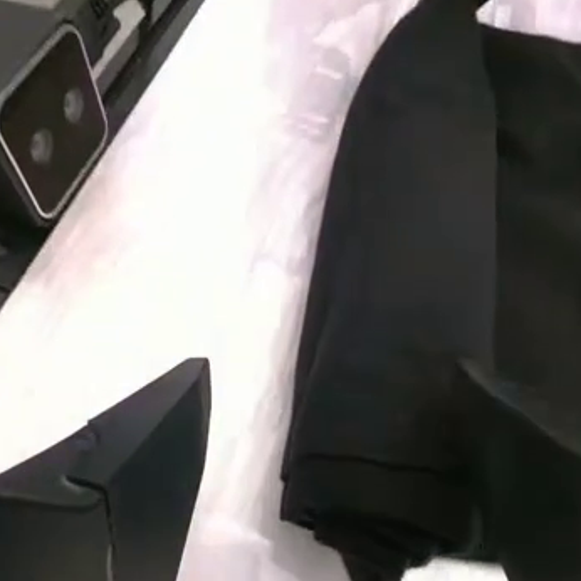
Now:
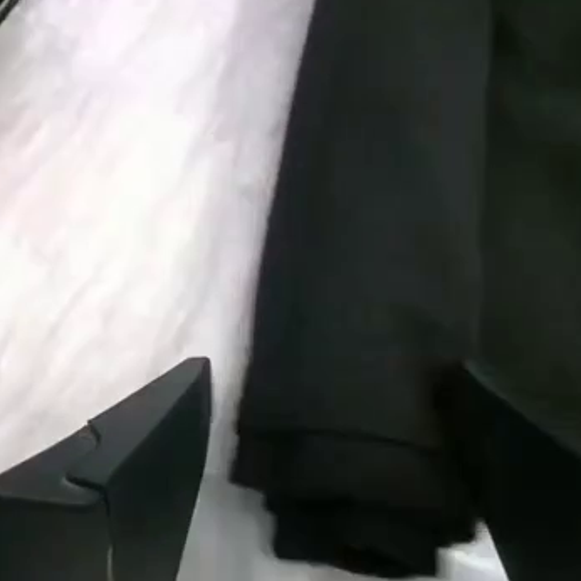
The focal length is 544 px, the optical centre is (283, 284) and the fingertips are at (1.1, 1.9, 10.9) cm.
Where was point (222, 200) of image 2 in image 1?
[278, 299]
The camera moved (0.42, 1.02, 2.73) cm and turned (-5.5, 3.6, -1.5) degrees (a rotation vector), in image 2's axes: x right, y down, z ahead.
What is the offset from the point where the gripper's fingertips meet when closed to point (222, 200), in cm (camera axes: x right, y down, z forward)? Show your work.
In image 1: (278, 299)
Lens distortion: small
Without the rotation = (278, 299) rotated by (5.5, -3.6, 1.5) degrees = (244, 246)
Shift in y = 246 − 200 = 46 px
Pixels from centre = 246 − 284 = -38 px
Depth = (focal length × move down − pixels from centre × move ahead) ÷ shift = (544 × 1.02 − (-38) × 2.73) ÷ 46 = (554.88 − (-103.74)) ÷ 46 = 658.62 ÷ 46 = 14.3 cm
Right of the camera = (x − centre x) × depth ÷ focal length = (222 − 283) × 14.3 ÷ 544 = -1.6 cm
Down from the camera = (y − centre y) × depth ÷ focal length = (200 − 284) × 14.3 ÷ 544 = -2.2 cm
Offset = (right, down, depth) − fingertips = (-1.6, -2.2, 14.3) − (1.1, 1.9, 10.9) = (-2.7, -4.1, 3.4) cm
If I closed now, would that point be between the fingertips? no
